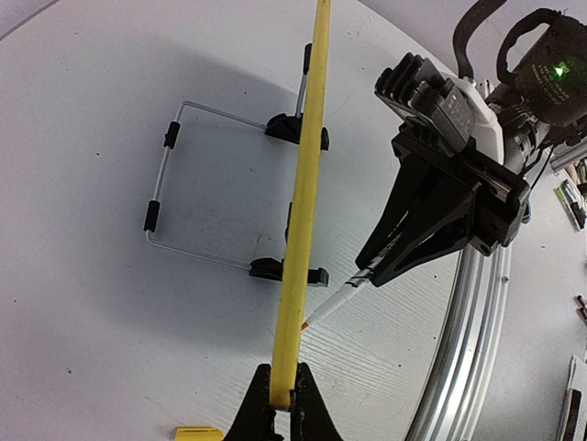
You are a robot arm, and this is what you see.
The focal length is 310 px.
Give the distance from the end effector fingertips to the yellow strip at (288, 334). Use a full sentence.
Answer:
The separation between the fingertips and the yellow strip at (288, 334) measures 1.5 in.
